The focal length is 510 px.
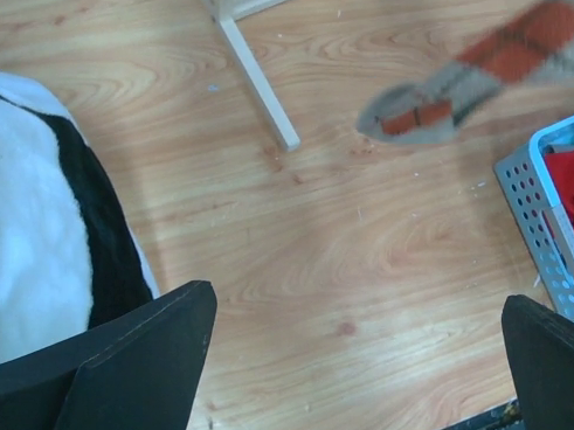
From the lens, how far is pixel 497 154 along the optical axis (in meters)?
0.496

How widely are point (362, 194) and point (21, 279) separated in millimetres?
321

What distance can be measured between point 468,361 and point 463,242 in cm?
11.5

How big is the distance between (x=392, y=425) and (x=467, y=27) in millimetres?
406

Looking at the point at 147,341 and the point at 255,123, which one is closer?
the point at 147,341

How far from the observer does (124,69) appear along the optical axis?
462 millimetres

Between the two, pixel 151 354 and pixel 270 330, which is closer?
pixel 151 354

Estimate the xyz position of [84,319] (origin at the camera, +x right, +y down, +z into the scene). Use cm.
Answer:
(-9.6, 5.0, 25.5)

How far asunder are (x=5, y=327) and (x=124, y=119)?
29.1cm

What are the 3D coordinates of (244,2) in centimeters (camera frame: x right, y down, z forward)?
(-3.6, -19.0, 46.6)

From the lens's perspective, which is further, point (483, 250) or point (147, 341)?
point (483, 250)

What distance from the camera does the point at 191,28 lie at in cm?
47.6

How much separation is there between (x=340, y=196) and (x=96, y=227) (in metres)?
0.234

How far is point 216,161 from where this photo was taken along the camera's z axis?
45.9cm

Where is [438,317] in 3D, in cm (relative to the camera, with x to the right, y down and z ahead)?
(14.4, 9.7, 46.1)

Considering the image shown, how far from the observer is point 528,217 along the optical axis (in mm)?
456

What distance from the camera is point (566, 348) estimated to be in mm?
94

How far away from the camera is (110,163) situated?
44.8cm

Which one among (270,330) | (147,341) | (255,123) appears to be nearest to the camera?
(147,341)

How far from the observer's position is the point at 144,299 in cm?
35.4

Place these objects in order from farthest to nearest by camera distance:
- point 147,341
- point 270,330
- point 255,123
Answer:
point 255,123
point 270,330
point 147,341

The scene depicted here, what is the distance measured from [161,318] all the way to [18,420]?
47mm

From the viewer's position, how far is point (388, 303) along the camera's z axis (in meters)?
0.457
